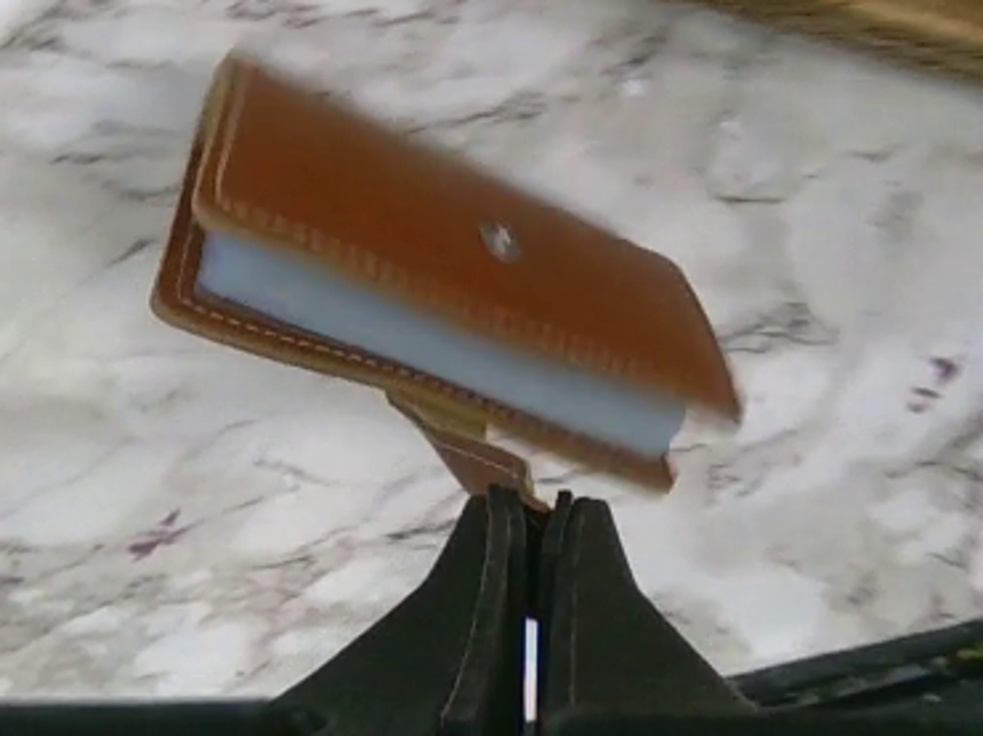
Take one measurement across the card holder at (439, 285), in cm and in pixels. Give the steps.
Actual span: about 9.2 cm
Edges: (185, 188), (677, 427)
Span in the image = sqrt((677 - 185)^2 + (427 - 188)^2) = 547 px
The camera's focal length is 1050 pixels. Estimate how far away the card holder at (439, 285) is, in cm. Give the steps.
Distance = focal length * actual span / span in the image = 1050 * 9.2 / 547 = 17.7 cm
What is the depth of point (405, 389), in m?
0.176
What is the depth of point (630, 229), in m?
0.257
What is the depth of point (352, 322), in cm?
16.8
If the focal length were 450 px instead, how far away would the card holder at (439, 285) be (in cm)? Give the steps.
Distance = focal length * actual span / span in the image = 450 * 9.2 / 547 = 7.6 cm
